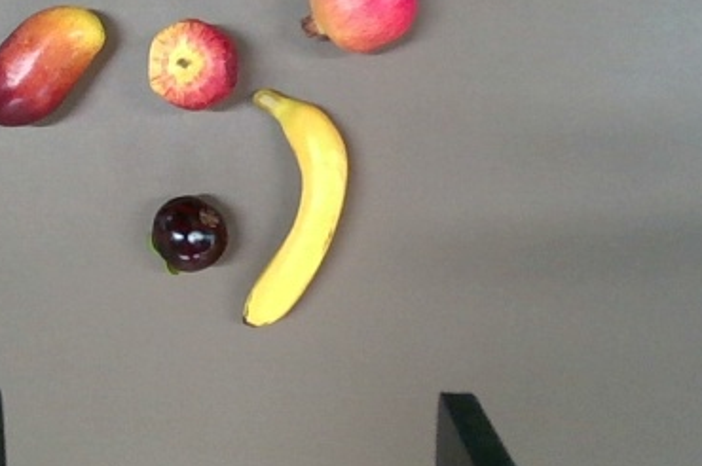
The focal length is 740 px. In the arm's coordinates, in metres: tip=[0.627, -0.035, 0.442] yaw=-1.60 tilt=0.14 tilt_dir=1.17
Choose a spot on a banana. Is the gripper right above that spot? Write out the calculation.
Banana: pixel (308, 207)
Where the gripper would land: (323, 213)
Offset right in the picture ≈ -0.012 m
Offset up in the picture ≈ 0.005 m
Picture right, in the arm's axes = (cos(yaw), sin(yaw)) = (cos(-1.60), sin(-1.60)) = (-0.029, -1.000)
Picture up, in the arm's axes = (-sin(yaw), cos(yaw)) = (1.000, -0.029)
Move = offset right × picture right + offset up × picture up = -0.012 × (-0.029, -1.000) + 0.005 × (1.000, -0.029) = (0.005, 0.012) m
Goal = tip + move = (0.627, -0.035) + (0.005, 0.012) = (0.632, -0.023) m
Length of the move = √(0.005² + 0.012²) = 0.013 m
Lined up (within 0.02 m)? 0.013 < 0.02, so yes
